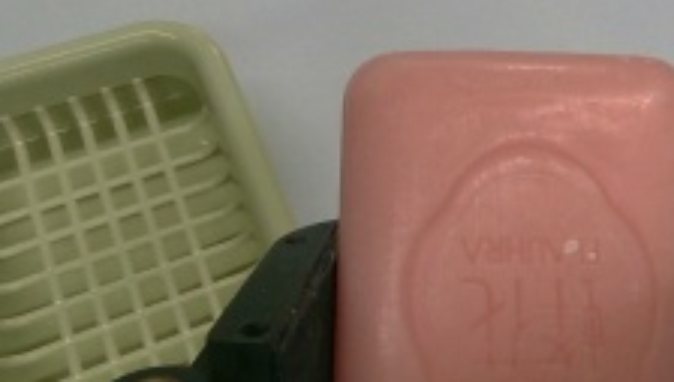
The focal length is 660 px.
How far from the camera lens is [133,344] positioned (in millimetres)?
168

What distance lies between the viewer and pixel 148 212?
0.184m

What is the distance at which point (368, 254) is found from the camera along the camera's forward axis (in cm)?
8.1

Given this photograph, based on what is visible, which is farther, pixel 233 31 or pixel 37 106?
pixel 233 31

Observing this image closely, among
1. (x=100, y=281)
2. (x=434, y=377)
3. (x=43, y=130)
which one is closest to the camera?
(x=434, y=377)

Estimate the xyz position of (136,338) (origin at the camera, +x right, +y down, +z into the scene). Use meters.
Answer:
(-0.048, 0.037, 0.169)

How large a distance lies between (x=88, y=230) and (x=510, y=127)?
0.440 feet

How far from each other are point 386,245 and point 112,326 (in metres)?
0.112

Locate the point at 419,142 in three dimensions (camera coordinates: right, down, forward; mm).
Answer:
(11, -6, 83)

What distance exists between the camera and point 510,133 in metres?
0.081

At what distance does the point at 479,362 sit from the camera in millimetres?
75

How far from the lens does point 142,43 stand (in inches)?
7.52

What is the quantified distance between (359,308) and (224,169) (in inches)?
4.49

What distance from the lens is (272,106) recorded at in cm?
21.8

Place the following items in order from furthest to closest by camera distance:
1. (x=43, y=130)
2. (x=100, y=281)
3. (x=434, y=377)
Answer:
1. (x=43, y=130)
2. (x=100, y=281)
3. (x=434, y=377)

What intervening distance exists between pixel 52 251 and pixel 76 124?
38 millimetres

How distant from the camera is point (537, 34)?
8.92 inches

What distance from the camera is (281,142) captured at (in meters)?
0.212

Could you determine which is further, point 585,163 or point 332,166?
point 332,166

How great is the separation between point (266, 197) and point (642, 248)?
10.7 centimetres

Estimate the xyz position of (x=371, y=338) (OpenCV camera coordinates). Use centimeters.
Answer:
(0.4, 1.8, 7.9)

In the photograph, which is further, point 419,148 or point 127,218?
point 127,218
